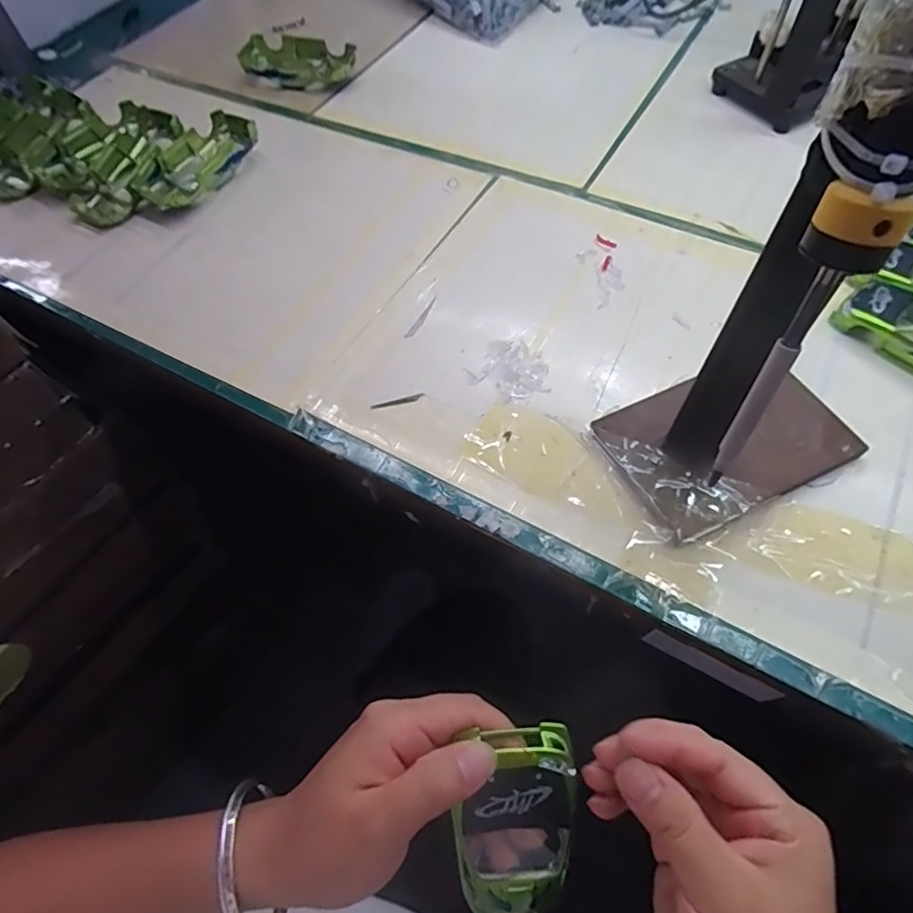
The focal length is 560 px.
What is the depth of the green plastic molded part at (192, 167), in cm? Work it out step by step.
Edge pixels: (141, 197), (256, 125)
Actual size ≈ 13.3 cm
Size in pixels = √((256 - 141)² + (197 - 125)²) = 136 px
Depth = focal length × actual size / size in pixels = 560 × 13.3 / 136 = 54.8 cm
